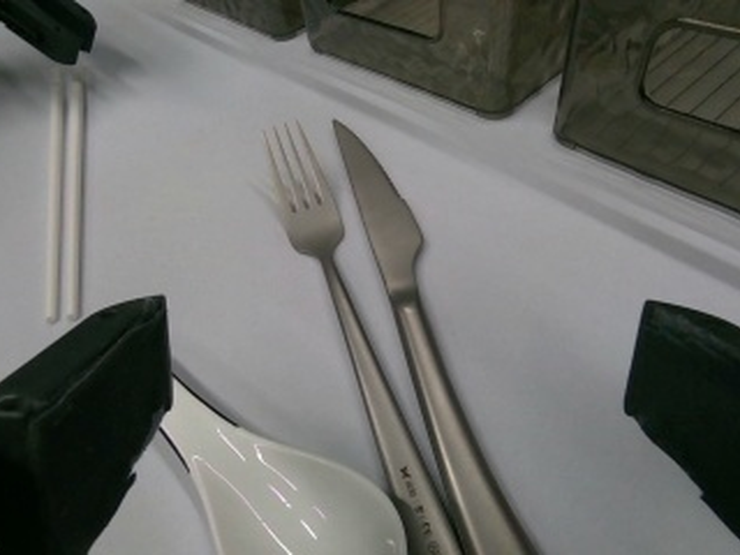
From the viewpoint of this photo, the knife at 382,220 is 20.8 centimetres away.
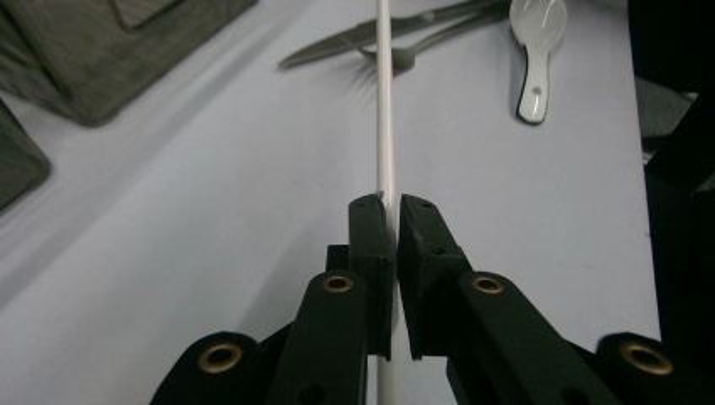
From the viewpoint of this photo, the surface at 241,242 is 15.3 centimetres away.
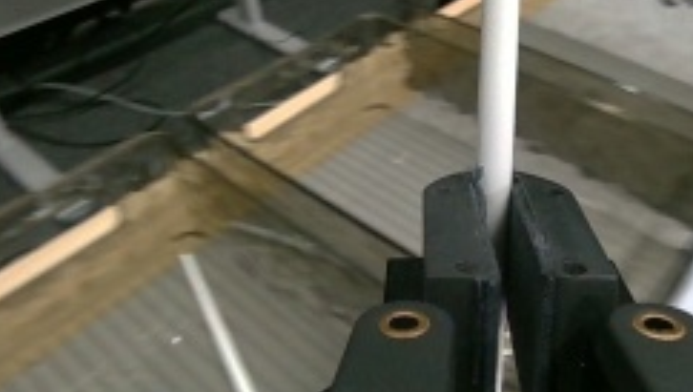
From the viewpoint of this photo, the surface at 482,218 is 9.3 centimetres away.
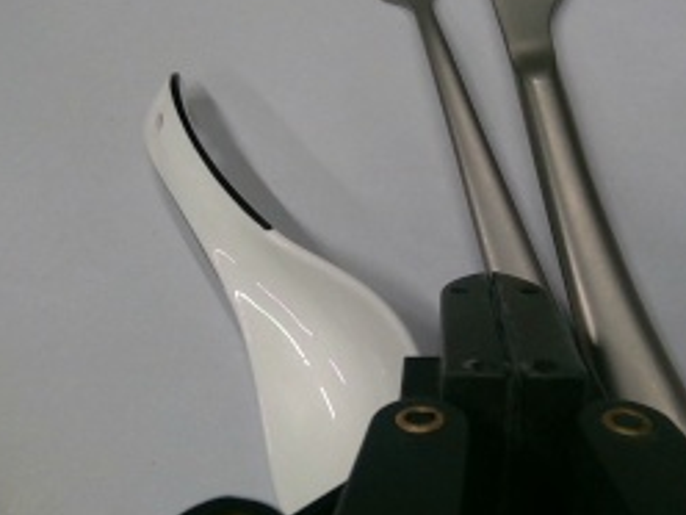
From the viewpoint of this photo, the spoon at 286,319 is 11.3 centimetres away.
